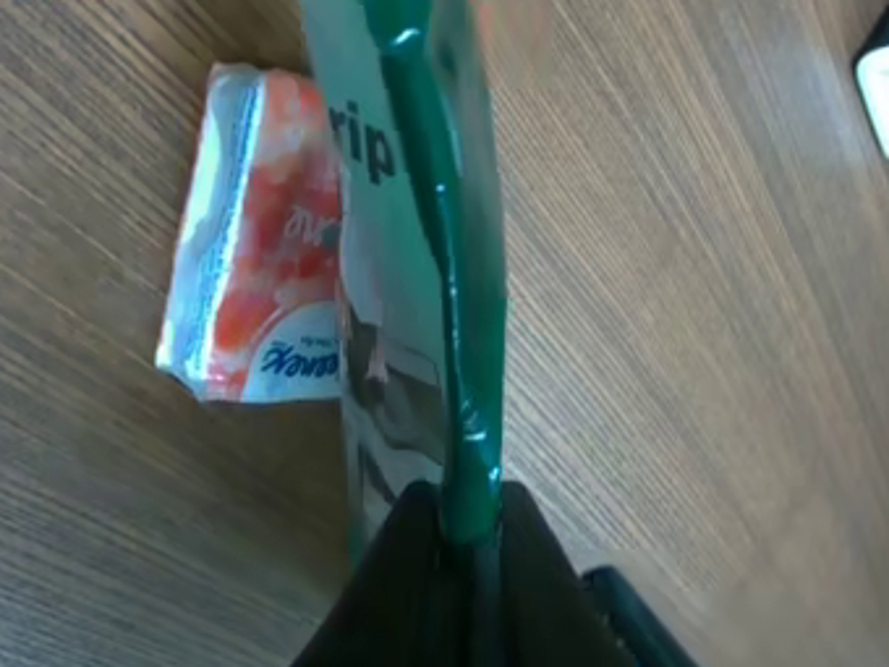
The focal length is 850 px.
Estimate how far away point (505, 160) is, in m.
0.26
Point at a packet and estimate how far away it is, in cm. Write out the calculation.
Position in the image: (249, 346)
Endpoints: (247, 66), (247, 401)
Size in the image = 401 - 66 = 335 px
Actual size: about 7.4 cm
Distance from the camera = focal length * actual size / size in the image = 850 * 7.4 / 335 = 18.8 cm
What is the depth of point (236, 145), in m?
0.18
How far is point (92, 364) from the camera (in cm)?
19.3
